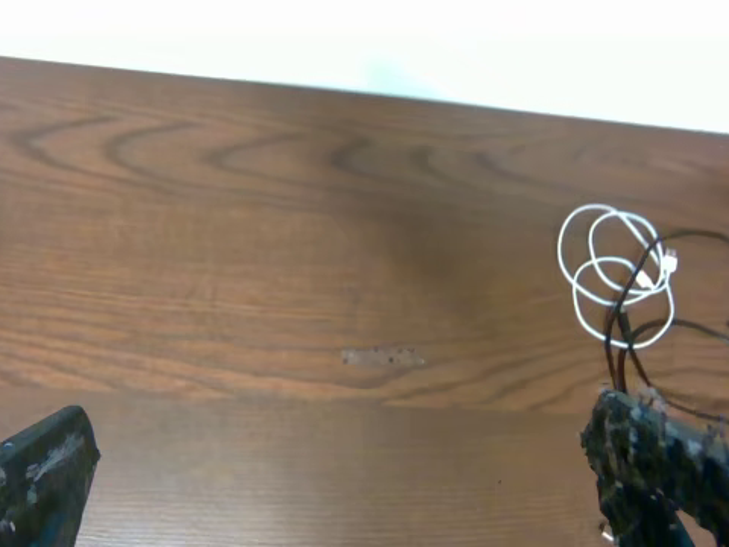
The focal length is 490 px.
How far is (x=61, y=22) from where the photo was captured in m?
0.47

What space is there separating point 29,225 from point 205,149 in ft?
0.62

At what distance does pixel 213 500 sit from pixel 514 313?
1.118 feet

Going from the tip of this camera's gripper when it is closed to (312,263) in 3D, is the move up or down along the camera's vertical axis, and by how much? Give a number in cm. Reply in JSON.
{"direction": "up", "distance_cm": 4.4}

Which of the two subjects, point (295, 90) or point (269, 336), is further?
point (295, 90)

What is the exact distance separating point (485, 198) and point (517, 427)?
24.4 centimetres

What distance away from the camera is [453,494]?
0.46 metres

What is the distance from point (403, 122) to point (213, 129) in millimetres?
215

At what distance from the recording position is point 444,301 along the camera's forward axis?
20.18 inches

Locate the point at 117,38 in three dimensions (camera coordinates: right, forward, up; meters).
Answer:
(-0.257, 0.489, 0.244)

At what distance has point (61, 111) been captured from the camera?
498mm

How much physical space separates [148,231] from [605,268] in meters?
0.49

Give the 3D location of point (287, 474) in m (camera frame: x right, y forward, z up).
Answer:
(-0.069, 0.434, -0.179)

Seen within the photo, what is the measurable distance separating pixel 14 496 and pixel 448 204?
1.682ft

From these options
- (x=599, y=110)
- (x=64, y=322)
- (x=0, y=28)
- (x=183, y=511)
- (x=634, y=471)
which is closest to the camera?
(x=634, y=471)

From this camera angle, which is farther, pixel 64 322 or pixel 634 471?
pixel 64 322

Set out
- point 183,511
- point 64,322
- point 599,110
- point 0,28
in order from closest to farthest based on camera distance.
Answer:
point 183,511
point 64,322
point 0,28
point 599,110

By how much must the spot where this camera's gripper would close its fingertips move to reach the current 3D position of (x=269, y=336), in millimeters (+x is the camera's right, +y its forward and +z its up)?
(-84, 373, -26)

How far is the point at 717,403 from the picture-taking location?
0.53m

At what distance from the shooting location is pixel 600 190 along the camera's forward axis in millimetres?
592

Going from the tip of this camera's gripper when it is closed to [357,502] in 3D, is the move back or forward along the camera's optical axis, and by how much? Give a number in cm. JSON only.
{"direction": "forward", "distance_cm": 34.4}

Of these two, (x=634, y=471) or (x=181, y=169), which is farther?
(x=181, y=169)

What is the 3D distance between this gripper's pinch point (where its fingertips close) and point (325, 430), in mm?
375

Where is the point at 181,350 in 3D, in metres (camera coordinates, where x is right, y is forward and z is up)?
(-0.171, 0.449, -0.072)

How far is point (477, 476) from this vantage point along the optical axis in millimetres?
466

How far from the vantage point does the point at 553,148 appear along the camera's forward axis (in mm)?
599

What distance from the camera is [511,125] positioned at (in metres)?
0.60
